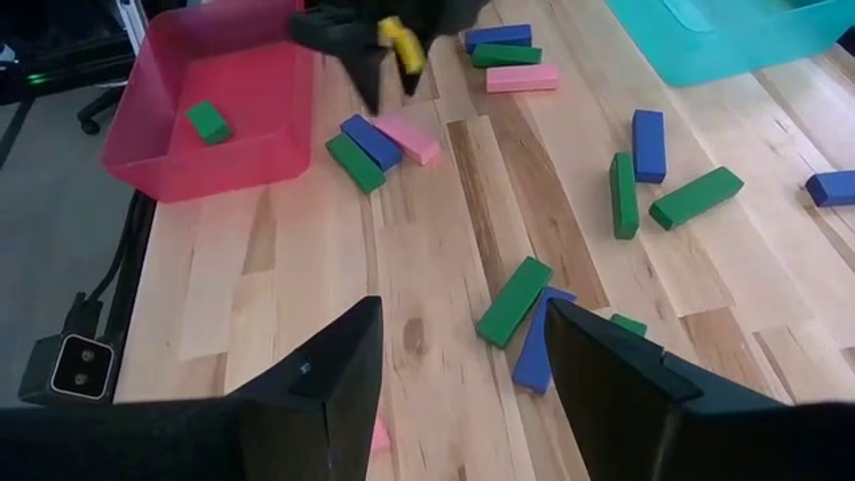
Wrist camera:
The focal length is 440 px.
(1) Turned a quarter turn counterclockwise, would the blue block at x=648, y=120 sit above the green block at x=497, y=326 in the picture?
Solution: yes
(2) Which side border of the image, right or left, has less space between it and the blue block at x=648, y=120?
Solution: right
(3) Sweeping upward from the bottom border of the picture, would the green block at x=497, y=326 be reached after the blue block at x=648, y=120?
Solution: no
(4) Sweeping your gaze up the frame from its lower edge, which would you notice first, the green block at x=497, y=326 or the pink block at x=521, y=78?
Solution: the green block
